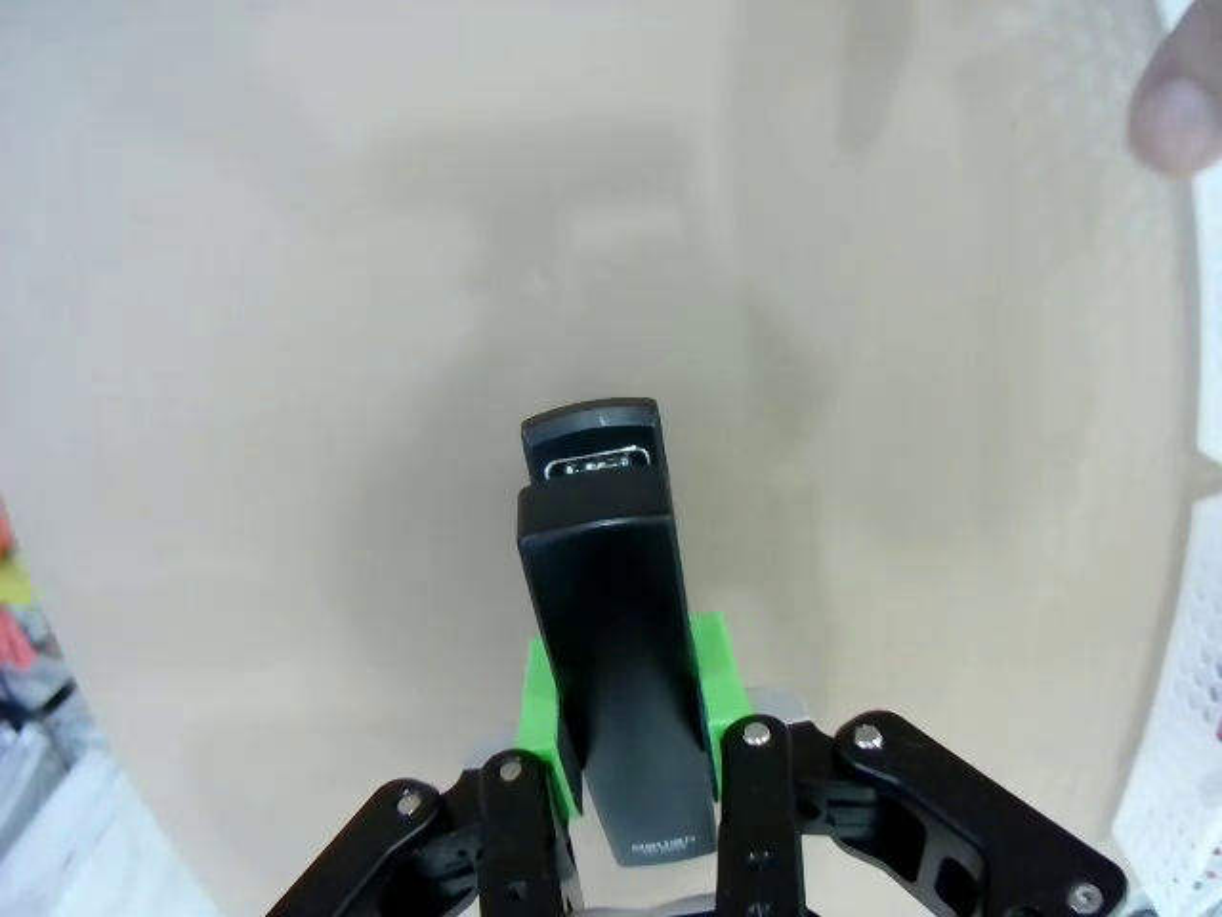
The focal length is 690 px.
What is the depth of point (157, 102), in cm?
11.8
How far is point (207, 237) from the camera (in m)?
0.13
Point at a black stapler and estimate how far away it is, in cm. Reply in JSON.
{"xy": [606, 575], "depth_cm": 11.7}
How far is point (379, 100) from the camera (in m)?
0.13
